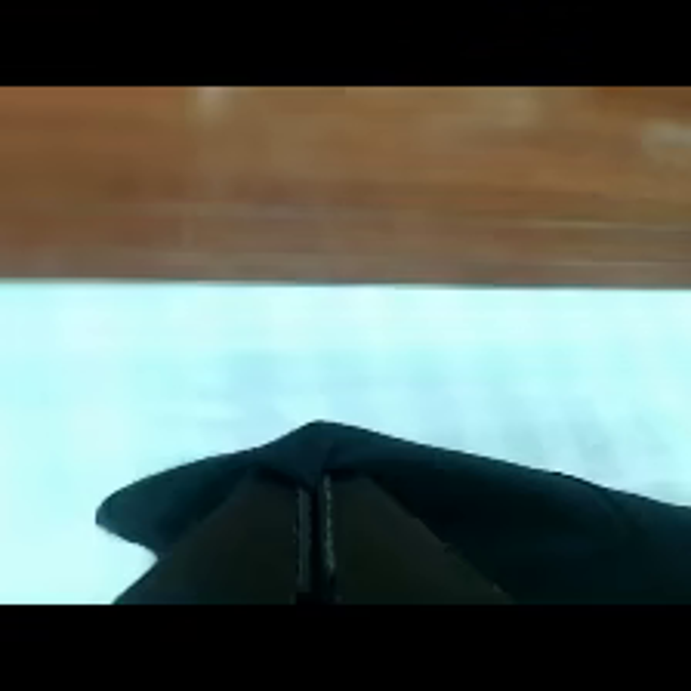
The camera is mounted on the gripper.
* **the point at (x=97, y=538) observed depth:** 46.3 cm.
* **depth at the point at (x=158, y=451):** 50.0 cm.
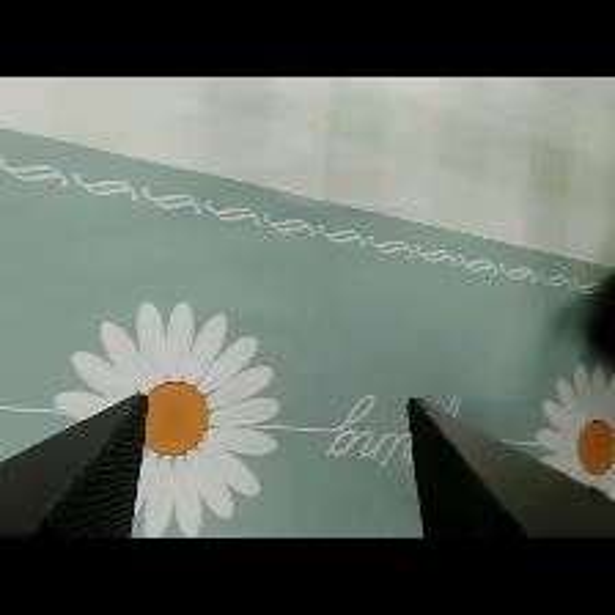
* **the point at (x=138, y=133) observed depth:** 34.4 cm.
* **depth at the point at (x=174, y=295):** 34.6 cm.
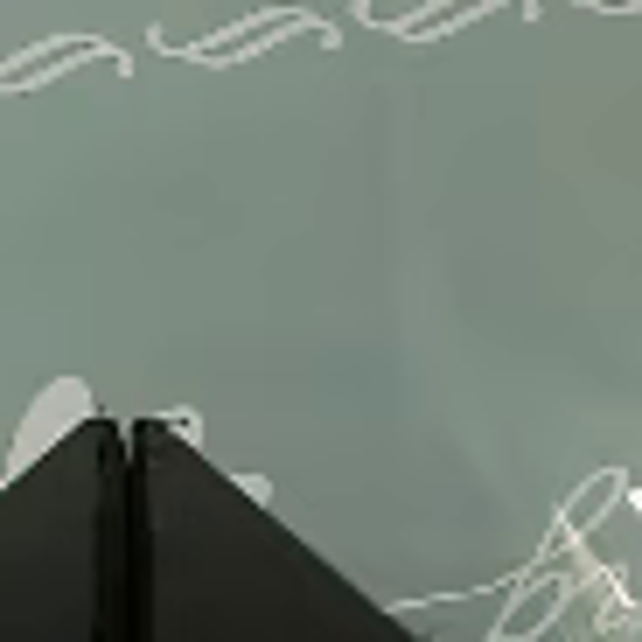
* **the point at (x=163, y=219) observed depth:** 28.8 cm.
* **depth at the point at (x=289, y=115):** 28.6 cm.
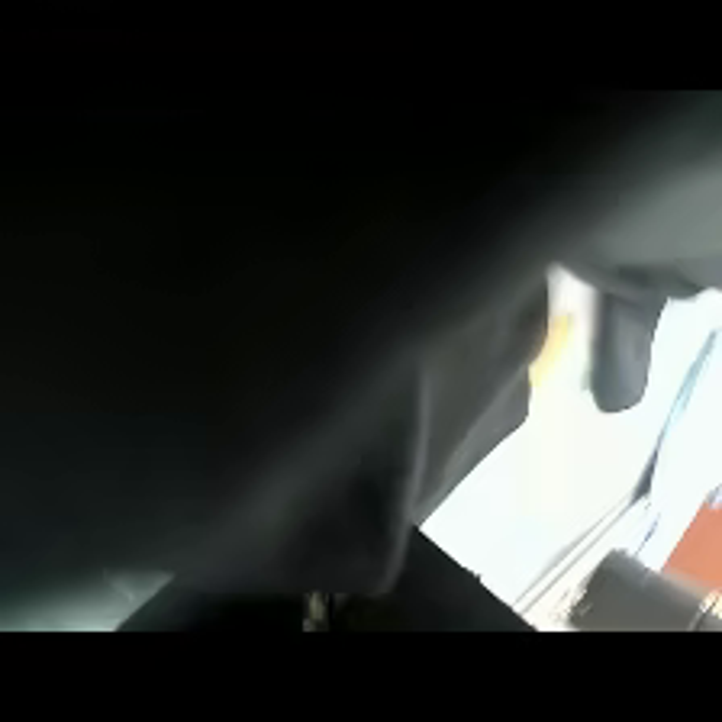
* **the point at (x=639, y=459) observed depth:** 58.9 cm.
* **depth at the point at (x=536, y=588):** 49.6 cm.
